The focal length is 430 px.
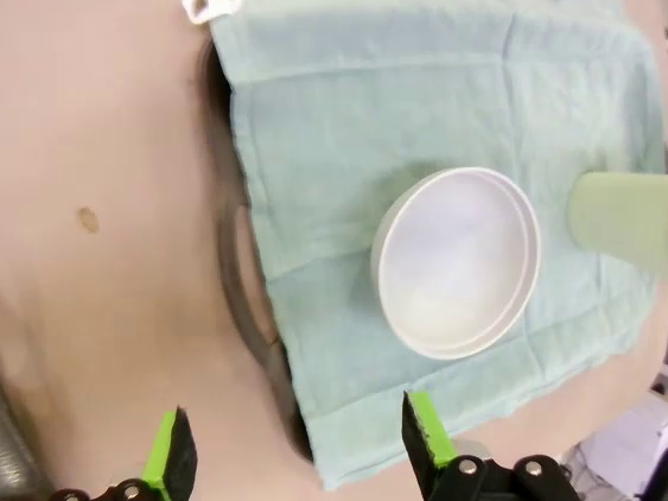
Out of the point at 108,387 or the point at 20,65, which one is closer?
the point at 20,65

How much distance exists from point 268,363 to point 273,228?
8.0 centimetres

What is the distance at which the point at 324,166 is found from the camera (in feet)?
0.82

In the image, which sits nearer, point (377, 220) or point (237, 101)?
point (237, 101)

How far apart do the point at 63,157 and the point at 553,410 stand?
0.47m

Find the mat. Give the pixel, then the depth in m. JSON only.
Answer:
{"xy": [438, 106], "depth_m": 0.265}

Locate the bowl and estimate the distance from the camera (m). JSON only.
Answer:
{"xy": [457, 261], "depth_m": 0.274}

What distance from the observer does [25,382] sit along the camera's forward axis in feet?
0.73

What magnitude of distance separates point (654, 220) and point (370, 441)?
0.25 metres

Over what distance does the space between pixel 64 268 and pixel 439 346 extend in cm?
23.1

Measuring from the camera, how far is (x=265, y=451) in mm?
289

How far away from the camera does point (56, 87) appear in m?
0.20

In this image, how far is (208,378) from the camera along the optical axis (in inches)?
10.40

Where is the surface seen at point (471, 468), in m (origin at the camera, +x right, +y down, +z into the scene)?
(0.035, 0.054, 0.095)

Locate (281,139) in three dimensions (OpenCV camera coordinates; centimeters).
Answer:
(-2.9, -6.3, 23.7)

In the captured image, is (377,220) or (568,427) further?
(568,427)

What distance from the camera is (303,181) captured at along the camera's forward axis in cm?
24.7

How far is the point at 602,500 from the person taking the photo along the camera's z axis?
7.148 feet

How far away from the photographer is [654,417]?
1452 mm
